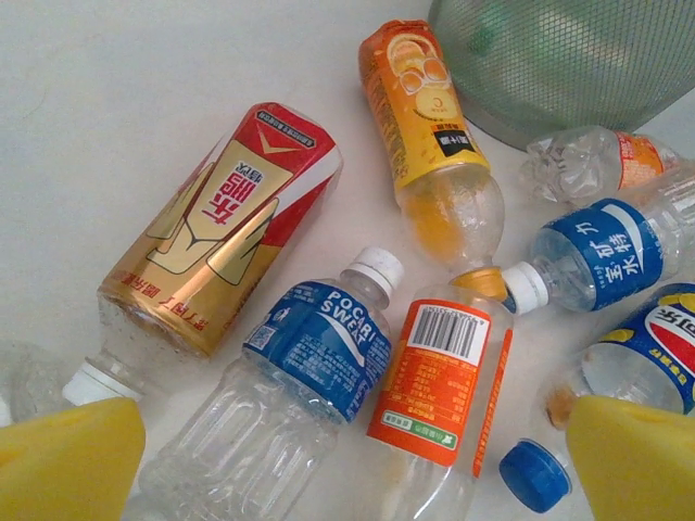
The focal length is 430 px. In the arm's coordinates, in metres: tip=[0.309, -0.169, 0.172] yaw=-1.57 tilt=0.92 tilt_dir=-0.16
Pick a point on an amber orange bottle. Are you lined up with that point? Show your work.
Amber orange bottle: at (429, 121)
Going straight down, the gripper lands at: (306, 443)
Error right in the picture ≈ 0.069 m
Error up in the picture ≈ 0.185 m
Picture right, in the arm's axes = (cos(yaw), sin(yaw)) = (cos(-1.57), sin(-1.57)) = (0.001, -1.000)
Picture up, in the arm's axes = (-sin(yaw), cos(yaw)) = (1.000, 0.001)
Move = error right * picture right + error up * picture up = 0.069 * (0.001, -1.000) + 0.185 * (1.000, 0.001) = (0.185, -0.069) m
Target = tip + move = (0.309, -0.169) + (0.185, -0.069) = (0.494, -0.238) m
Length of the move = sqrt(0.185^2 + (-0.069)^2) = 0.197 m
Lined up (within 0.02 m)? 0.197 >= 0.02, so no
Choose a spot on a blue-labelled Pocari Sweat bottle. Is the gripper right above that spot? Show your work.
Blue-labelled Pocari Sweat bottle: at (316, 347)
Going straight down, the gripper lands at: (306, 443)
Error right in the picture ≈ 0.002 m
Error up in the picture ≈ 0.040 m
Picture right, in the arm's axes = (cos(yaw), sin(yaw)) = (cos(-1.57), sin(-1.57)) = (0.001, -1.000)
Picture up, in the arm's axes = (-sin(yaw), cos(yaw)) = (1.000, 0.001)
Move = error right * picture right + error up * picture up = 0.002 * (0.001, -1.000) + 0.040 * (1.000, 0.001) = (0.040, -0.002) m
Target = tip + move = (0.309, -0.169) + (0.040, -0.002) = (0.349, -0.171) m
Length of the move = sqrt(0.040^2 + (-0.002)^2) = 0.040 m
Lined up (within 0.02 m)? 0.040 >= 0.02, so no
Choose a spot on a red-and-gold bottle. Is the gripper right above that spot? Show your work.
Red-and-gold bottle: at (229, 232)
Going straight down, the gripper lands at: (306, 443)
Error right in the picture ≈ -0.042 m
Error up in the picture ≈ 0.093 m
Picture right, in the arm's axes = (cos(yaw), sin(yaw)) = (cos(-1.57), sin(-1.57)) = (0.001, -1.000)
Picture up, in the arm's axes = (-sin(yaw), cos(yaw)) = (1.000, 0.001)
Move = error right * picture right + error up * picture up = -0.042 * (0.001, -1.000) + 0.093 * (1.000, 0.001) = (0.093, 0.042) m
Target = tip + move = (0.309, -0.169) + (0.093, 0.042) = (0.402, -0.127) m
Length of the move = sqrt(0.093^2 + 0.042^2) = 0.102 m
Lined up (within 0.02 m)? 0.102 >= 0.02, so no
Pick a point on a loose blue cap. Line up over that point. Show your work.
Loose blue cap: at (534, 473)
Going straight down, the gripper lands at: (306, 443)
Error right in the picture ≈ 0.114 m
Error up in the picture ≈ -0.014 m
Picture right, in the arm's axes = (cos(yaw), sin(yaw)) = (cos(-1.57), sin(-1.57)) = (0.001, -1.000)
Picture up, in the arm's axes = (-sin(yaw), cos(yaw)) = (1.000, 0.001)
Move = error right * picture right + error up * picture up = 0.114 * (0.001, -1.000) + (-0.014) * (1.000, 0.001) = (-0.014, -0.114) m
Target = tip + move = (0.309, -0.169) + (-0.014, -0.114) = (0.295, -0.283) m
Length of the move = sqrt((-0.014)^2 + (-0.114)^2) = 0.115 m
Lined up already (within 0.02 m)? 0.115 >= 0.02, so no
